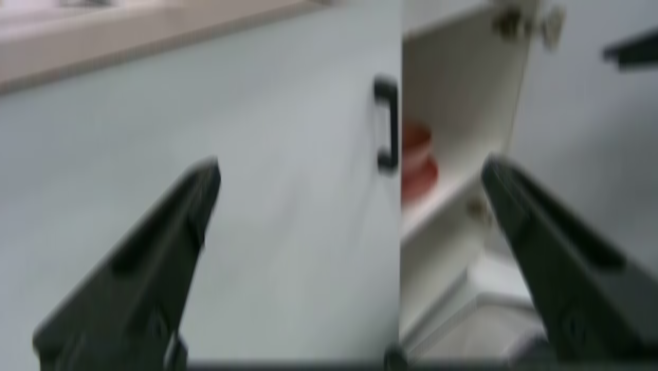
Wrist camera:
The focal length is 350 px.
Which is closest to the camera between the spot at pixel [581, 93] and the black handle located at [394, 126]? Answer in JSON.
{"value": "black handle located at [394, 126]"}
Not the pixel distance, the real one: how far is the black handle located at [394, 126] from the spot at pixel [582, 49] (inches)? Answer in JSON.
{"value_in": 16.9}
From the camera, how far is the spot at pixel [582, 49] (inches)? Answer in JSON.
{"value_in": 21.6}
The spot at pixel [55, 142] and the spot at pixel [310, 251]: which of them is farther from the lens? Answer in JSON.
{"value": "spot at pixel [310, 251]"}
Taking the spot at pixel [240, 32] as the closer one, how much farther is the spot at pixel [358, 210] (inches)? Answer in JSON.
{"value_in": 6.1}
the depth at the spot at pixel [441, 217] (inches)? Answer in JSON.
{"value_in": 35.1}
